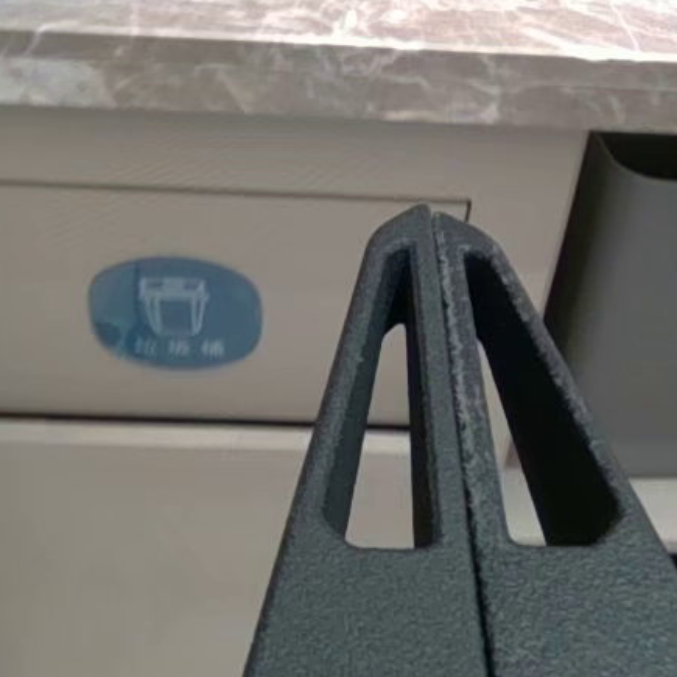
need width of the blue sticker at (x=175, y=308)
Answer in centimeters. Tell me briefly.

The width of the blue sticker at (x=175, y=308) is 9.9 centimeters.

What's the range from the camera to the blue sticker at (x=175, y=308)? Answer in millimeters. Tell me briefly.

The z-distance from the camera to the blue sticker at (x=175, y=308) is 599 millimeters.

